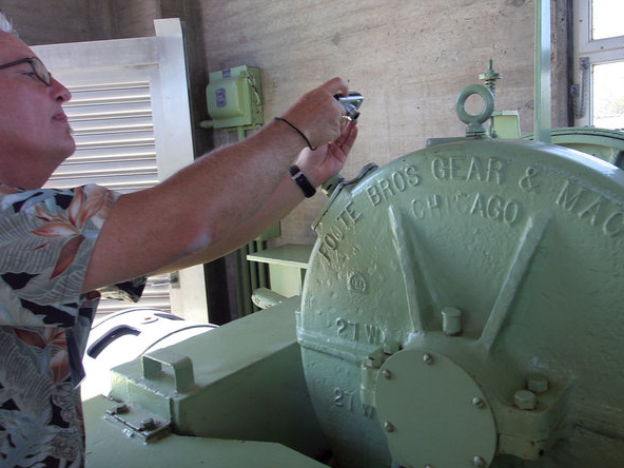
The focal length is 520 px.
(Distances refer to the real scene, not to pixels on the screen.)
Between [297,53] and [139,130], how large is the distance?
4.12 feet

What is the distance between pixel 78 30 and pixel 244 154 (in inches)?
170

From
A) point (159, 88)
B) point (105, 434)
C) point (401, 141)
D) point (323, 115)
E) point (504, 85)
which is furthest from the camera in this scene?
point (159, 88)

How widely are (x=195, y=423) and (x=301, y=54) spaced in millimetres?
2793

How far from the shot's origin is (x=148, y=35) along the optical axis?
14.0 feet

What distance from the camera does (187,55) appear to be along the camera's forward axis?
390 cm

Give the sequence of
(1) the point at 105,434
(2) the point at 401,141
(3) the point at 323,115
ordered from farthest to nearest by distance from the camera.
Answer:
(2) the point at 401,141 → (1) the point at 105,434 → (3) the point at 323,115

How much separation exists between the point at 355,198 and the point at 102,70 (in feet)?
10.5

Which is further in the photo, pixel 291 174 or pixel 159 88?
pixel 159 88

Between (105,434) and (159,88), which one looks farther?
(159,88)

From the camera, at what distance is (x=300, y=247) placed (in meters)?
3.80

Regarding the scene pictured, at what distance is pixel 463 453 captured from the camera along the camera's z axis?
0.87m

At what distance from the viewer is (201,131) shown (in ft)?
14.1

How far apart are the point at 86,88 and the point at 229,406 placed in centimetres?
312

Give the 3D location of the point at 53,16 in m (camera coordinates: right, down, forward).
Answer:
(-2.05, -1.75, 4.28)

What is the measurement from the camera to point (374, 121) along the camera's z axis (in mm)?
3161

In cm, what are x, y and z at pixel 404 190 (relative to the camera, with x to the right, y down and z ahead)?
(18, -9, 100)

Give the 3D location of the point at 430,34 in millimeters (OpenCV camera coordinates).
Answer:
(659, -1107, 2794)

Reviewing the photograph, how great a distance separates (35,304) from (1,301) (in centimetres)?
4

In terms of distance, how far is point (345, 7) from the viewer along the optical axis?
3.19 m

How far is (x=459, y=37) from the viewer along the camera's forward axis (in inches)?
105

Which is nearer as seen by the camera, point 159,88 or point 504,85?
point 504,85

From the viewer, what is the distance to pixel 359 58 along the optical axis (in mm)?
3162
